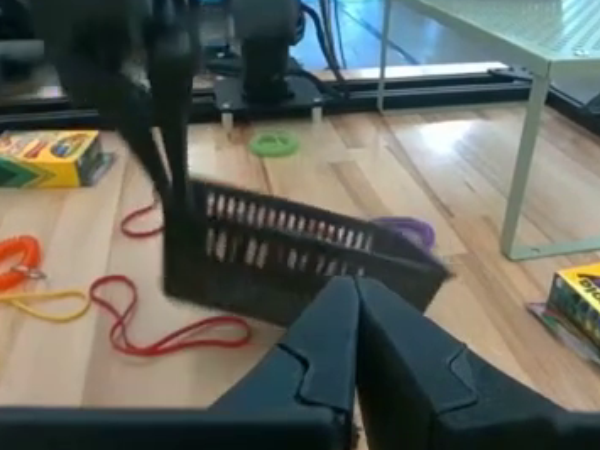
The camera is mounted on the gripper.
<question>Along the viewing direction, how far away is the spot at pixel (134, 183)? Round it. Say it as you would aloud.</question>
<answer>fifty-two centimetres</answer>
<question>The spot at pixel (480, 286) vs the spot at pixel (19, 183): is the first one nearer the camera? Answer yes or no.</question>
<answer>yes</answer>
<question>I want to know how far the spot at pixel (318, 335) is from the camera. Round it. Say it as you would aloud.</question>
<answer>eight centimetres</answer>
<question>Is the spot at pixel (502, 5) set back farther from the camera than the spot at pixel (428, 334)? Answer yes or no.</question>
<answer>yes</answer>
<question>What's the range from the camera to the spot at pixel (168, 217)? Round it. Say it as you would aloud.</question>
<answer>thirty centimetres</answer>
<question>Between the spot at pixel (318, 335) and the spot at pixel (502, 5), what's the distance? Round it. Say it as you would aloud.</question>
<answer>fifty centimetres</answer>
